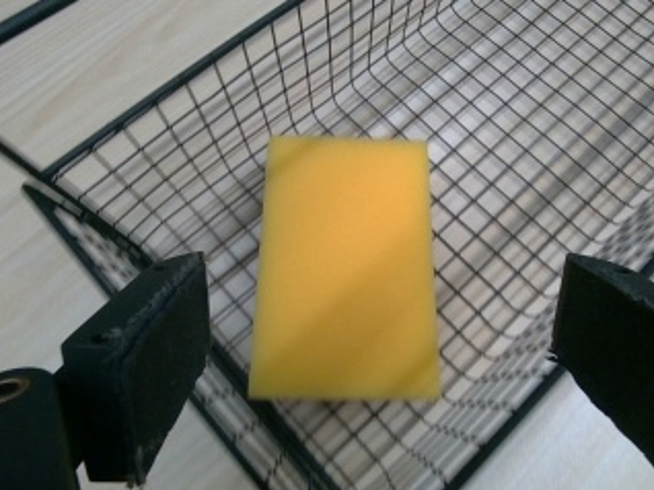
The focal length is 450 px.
Operator: Any idea how wide the yellow sponge near 344,326 is?
Robot: ~2.5 inches
Operator: Quick question, how long is the yellow sponge near 344,326?
Robot: ~4.0 inches
Operator: Estimate how far from the lens the yellow sponge near 344,326 is.
Robot: ~6.3 inches
